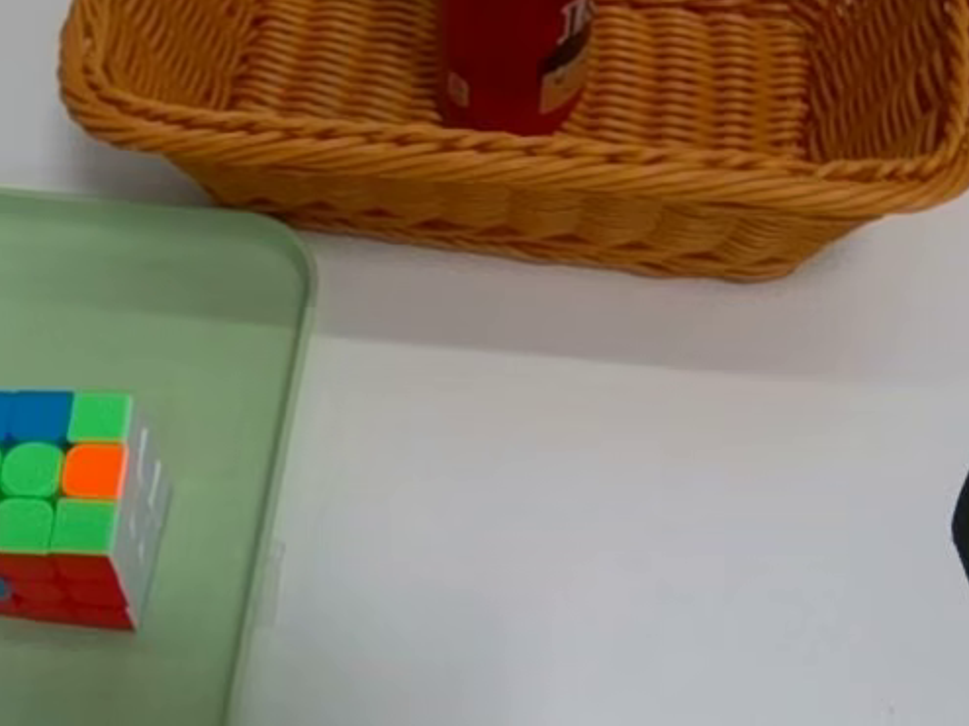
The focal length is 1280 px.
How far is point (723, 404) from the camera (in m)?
0.45
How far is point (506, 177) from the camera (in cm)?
39.1
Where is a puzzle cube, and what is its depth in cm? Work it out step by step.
Position in the image: (57, 441)
Edge pixels: (56, 392), (56, 623)
Apparent span = 623 - 392 = 231 px
Actual span ≈ 7.4 cm
Depth = focal length · actual span / apparent span = 1280 · 7.4 / 231 = 41.0 cm
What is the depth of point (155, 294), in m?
0.48
